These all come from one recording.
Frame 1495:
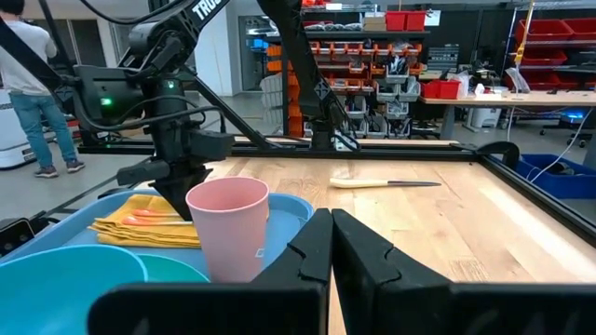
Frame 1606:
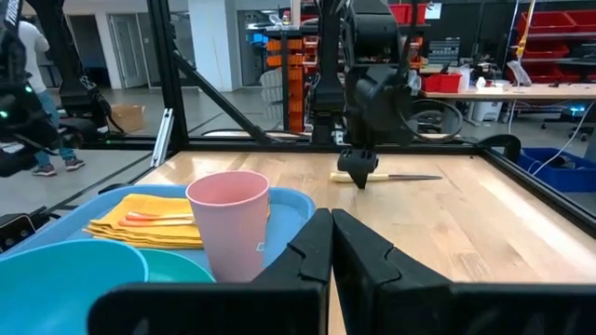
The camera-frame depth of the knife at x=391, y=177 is 0.59 m.
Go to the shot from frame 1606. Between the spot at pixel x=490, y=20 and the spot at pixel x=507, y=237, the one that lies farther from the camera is the spot at pixel x=490, y=20.
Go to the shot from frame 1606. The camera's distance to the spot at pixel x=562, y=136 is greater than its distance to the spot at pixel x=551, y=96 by 1.13 m.
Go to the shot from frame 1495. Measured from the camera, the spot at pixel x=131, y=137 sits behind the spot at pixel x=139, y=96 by 0.47 m.
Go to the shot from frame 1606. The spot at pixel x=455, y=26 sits 3.48 m from the camera.
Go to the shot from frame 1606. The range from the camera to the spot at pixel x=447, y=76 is 2.12 m.
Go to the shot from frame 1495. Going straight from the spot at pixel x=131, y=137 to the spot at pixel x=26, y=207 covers 2.10 m.
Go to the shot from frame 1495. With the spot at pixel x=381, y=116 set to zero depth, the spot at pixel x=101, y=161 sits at 0.91 m.
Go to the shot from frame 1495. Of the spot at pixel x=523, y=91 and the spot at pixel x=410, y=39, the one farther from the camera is the spot at pixel x=523, y=91.
